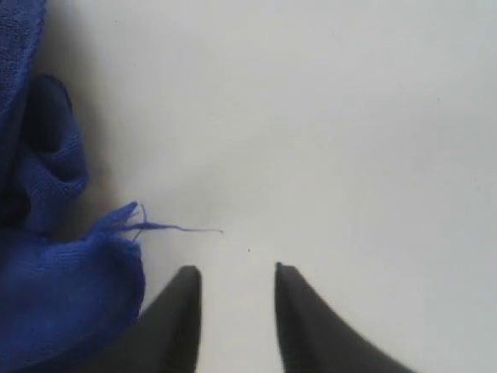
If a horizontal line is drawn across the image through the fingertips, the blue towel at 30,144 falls above it.
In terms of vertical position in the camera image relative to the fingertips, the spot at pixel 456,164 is further up.
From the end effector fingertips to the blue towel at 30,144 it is 10 centimeters.
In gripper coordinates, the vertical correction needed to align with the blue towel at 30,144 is 3 centimeters up.
